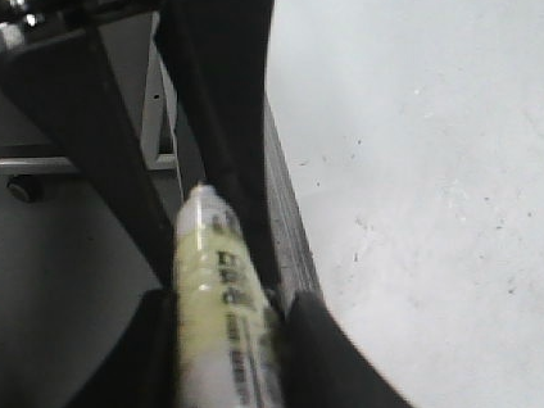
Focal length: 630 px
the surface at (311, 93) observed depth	33.4 centimeters
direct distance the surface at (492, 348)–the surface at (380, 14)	17.4 centimeters
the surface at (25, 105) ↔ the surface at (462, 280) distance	19.2 centimeters
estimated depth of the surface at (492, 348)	24.8 centimeters
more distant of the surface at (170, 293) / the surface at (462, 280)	the surface at (462, 280)
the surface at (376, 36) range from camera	32.4 centimeters
